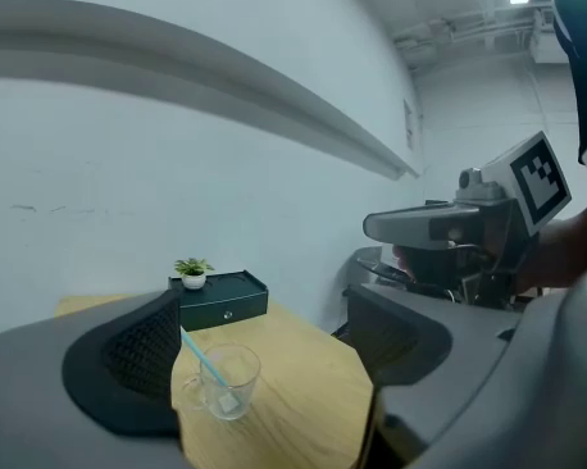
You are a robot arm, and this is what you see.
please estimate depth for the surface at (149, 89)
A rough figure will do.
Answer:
36 centimeters
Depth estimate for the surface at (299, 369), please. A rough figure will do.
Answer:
36 centimeters
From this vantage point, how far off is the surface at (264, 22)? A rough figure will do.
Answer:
41 centimeters
